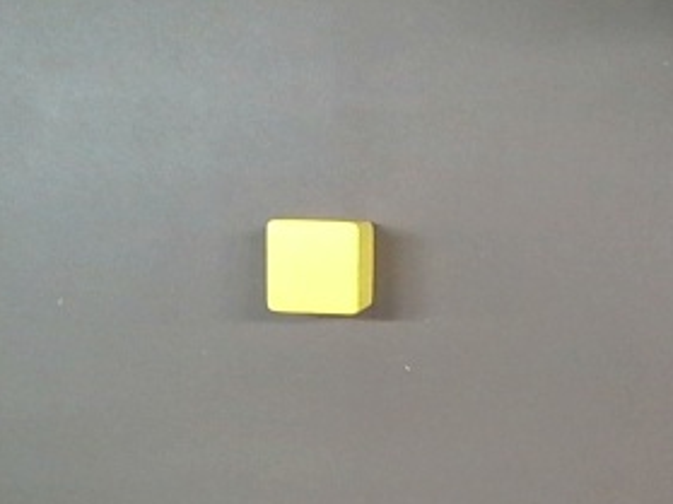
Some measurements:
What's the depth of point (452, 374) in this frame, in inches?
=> roughly 21.6 in
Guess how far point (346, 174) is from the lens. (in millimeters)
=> roughly 557 mm
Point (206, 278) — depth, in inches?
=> roughly 22.8 in
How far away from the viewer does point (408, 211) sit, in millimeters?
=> roughly 551 mm
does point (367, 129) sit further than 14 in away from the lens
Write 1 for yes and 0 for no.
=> 1
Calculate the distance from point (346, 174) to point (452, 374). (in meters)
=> roughly 0.132 m
